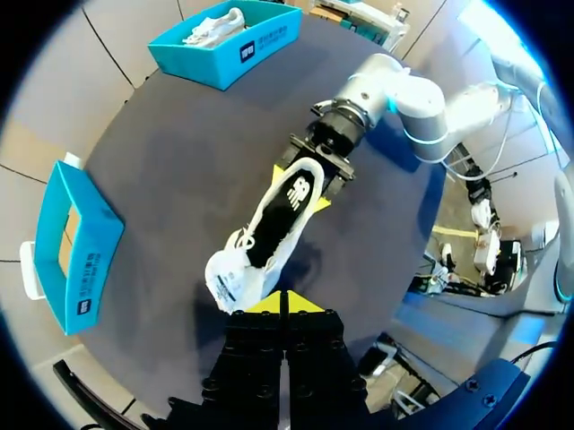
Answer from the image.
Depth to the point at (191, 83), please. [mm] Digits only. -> 379
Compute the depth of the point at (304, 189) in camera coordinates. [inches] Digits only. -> 12.9
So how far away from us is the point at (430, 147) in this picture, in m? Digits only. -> 0.265
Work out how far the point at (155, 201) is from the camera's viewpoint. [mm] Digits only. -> 341
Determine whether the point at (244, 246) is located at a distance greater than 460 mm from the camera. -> no
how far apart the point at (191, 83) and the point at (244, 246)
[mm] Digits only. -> 478
